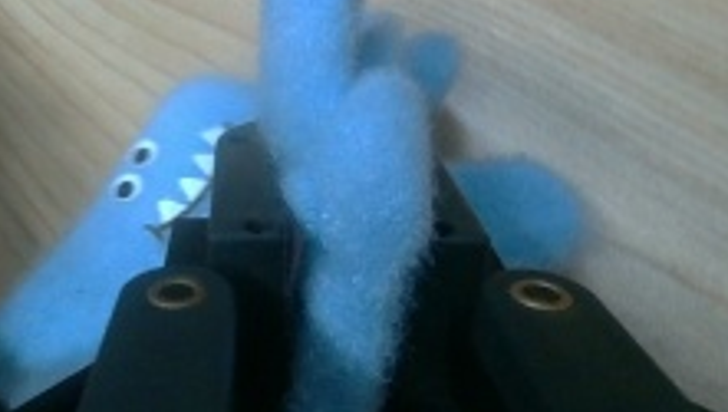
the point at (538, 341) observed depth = 6.7 centimeters
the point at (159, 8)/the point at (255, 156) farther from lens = the point at (159, 8)
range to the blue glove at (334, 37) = 8.4 centimeters
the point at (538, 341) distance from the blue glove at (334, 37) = 4.0 centimeters
